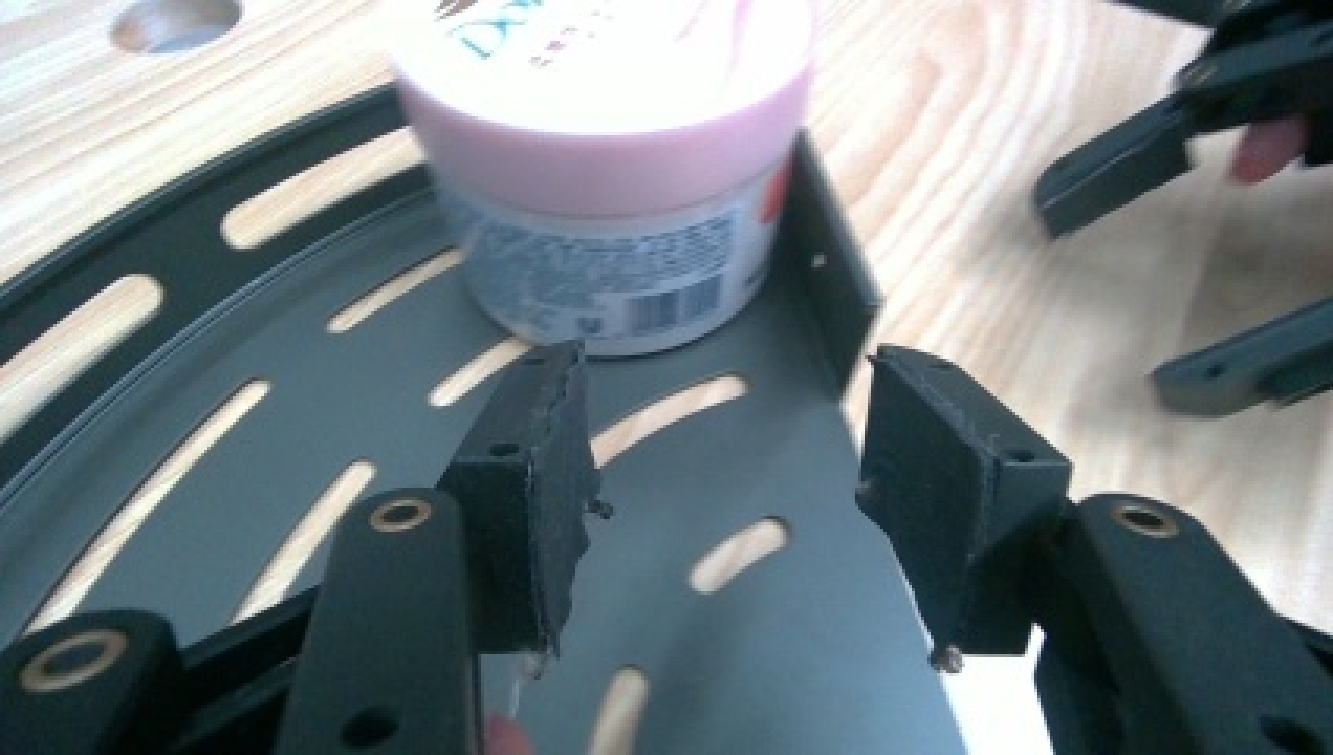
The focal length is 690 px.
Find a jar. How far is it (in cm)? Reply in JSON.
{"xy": [608, 174], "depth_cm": 13.1}
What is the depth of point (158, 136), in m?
0.24
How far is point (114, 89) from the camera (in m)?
0.25
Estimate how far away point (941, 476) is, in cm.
8.4
